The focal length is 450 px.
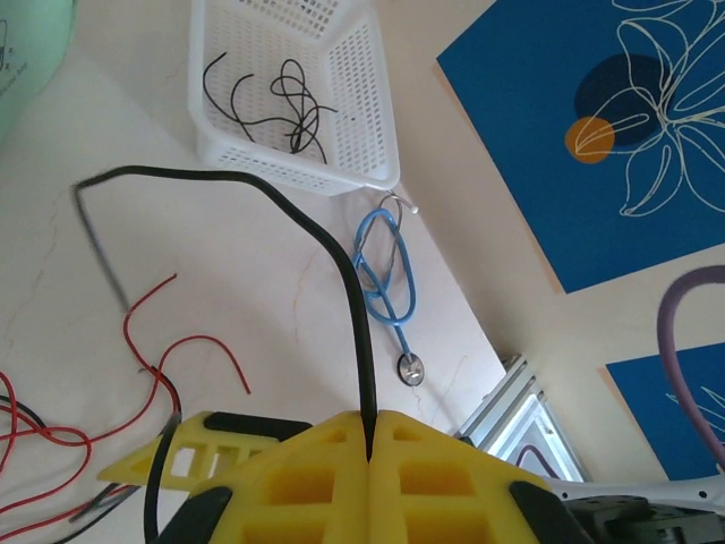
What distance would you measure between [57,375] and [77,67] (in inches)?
12.87

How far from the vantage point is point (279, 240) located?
554 millimetres

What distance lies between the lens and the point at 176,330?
0.446 meters

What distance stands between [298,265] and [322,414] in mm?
181

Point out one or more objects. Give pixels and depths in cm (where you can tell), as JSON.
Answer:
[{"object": "black cable", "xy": [340, 255]}, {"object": "white basket", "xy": [363, 112], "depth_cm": 62.8}, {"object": "blue stethoscope", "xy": [385, 272], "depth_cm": 64.2}]

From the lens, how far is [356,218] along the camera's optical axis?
645 millimetres

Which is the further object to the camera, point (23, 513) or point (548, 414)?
point (548, 414)

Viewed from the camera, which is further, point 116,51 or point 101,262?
point 116,51

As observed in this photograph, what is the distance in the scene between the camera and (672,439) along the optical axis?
654 millimetres

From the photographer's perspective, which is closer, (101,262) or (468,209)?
(101,262)

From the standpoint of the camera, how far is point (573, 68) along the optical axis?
570mm

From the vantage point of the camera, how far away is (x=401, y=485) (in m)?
0.065

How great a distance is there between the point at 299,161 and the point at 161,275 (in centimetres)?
18.6

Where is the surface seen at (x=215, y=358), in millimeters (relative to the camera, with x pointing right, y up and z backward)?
(-153, -90, -461)

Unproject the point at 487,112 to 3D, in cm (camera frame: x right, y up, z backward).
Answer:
(18.6, 23.7, -66.3)

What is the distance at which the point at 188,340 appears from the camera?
1.477 feet

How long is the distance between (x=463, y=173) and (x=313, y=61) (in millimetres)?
296

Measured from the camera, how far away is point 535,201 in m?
0.663
